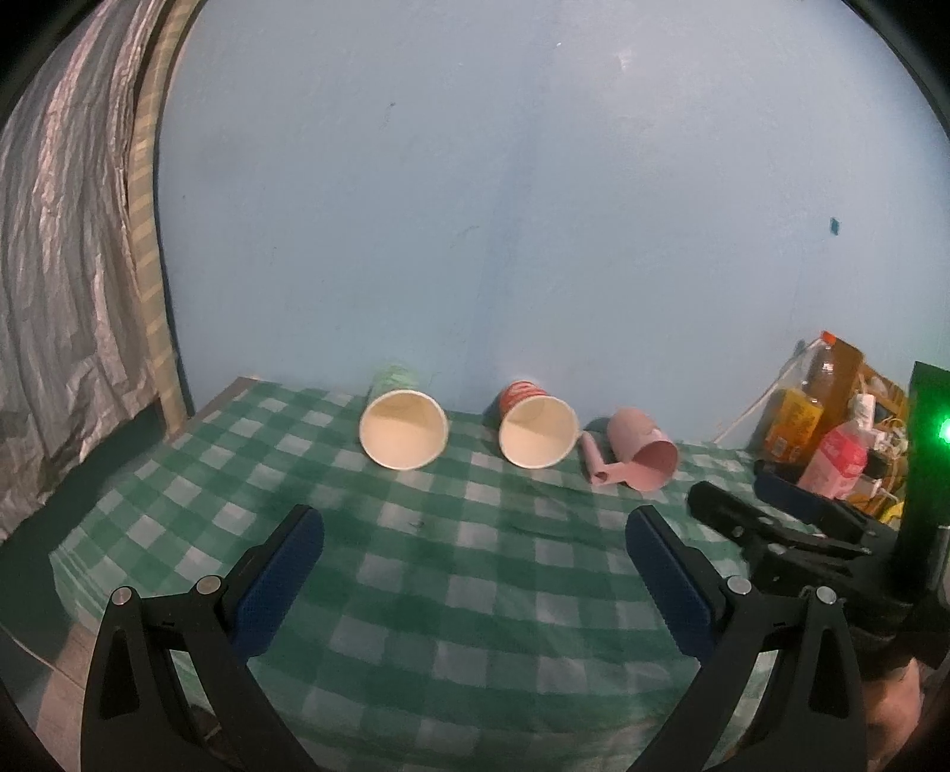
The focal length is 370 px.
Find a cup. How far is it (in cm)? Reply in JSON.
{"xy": [404, 427], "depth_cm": 38.8}
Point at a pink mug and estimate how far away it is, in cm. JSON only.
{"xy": [648, 459], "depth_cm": 43.2}
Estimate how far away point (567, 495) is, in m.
0.373
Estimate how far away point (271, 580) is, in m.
0.070
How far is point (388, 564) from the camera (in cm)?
25.7
